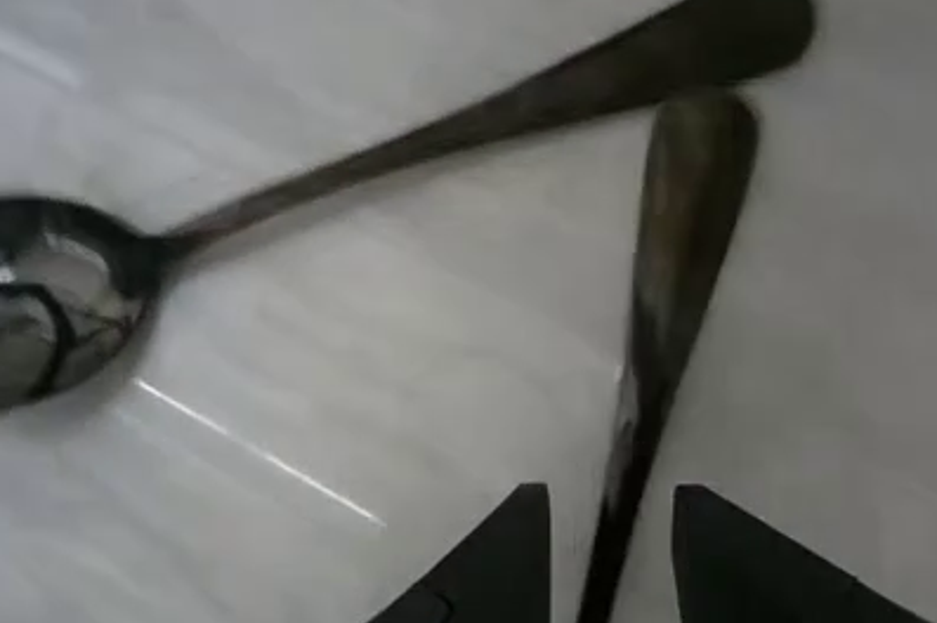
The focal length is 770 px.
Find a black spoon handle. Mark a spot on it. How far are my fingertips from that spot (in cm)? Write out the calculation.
Where the fingertips would meet: pixel (615, 516), depth ≈ 11.0 cm
Black spoon handle: pixel (730, 34), depth ≈ 12.2 cm
Forward = object depth - fingertip depth = 12.2 - 11.0 = 1.2 cm
Right of the fingertips ≈ 2.0 cm
Down from the fingertips ≈ -7.5 cm
Distance = sqrt(forward^2 + right^2 + down^2) = sqrt(1.2^2 + 2.0^2 + (-7.5)^2) = 7.9 cm
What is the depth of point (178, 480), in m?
0.133
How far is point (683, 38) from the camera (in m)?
0.123
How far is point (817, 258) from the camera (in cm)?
11.8
